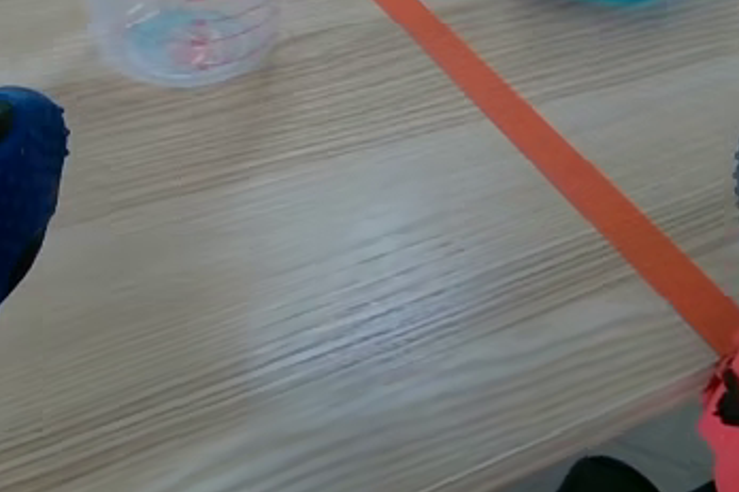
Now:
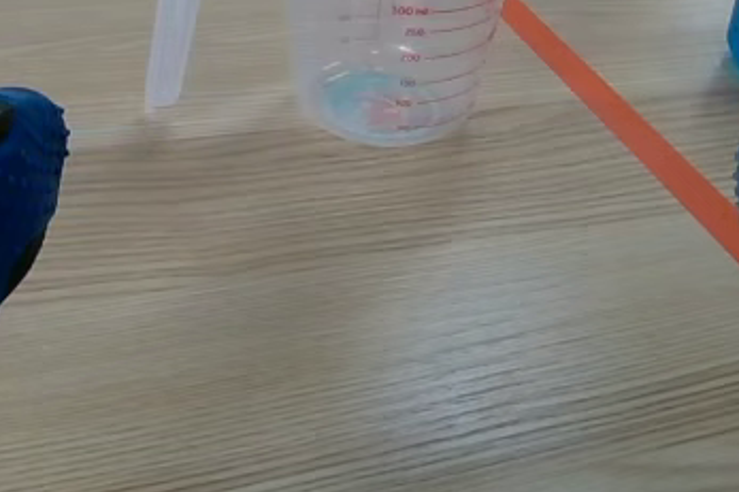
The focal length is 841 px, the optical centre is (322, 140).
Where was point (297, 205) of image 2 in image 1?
[103, 157]
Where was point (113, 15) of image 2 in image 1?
out of view
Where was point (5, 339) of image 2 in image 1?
out of view
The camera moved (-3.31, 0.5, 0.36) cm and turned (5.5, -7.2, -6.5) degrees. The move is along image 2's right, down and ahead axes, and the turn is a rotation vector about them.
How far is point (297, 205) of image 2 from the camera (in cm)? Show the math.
Match in image 1: (103, 157)
Lens distortion: small
With the camera's turn undone = (103, 157) rotated by (-5.5, 7.2, 6.5) degrees = (207, 218)
Shift in x = 207 − 297 = -90 px
Pixels from centre = 207 − 322 = -115 px
Depth = (focal length × move right − pixels from centre × move ahead) ÷ shift = (841 × (-3.31) − (-115) × 0.36) ÷ (-90) = (-2783.71 − (-41.4)) ÷ (-90) = -2742.31 ÷ (-90) = 30.5 cm
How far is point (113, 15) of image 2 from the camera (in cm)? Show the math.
Match in image 1: out of view, so can't triangulate
Estimated depth ≈ 41.7 cm
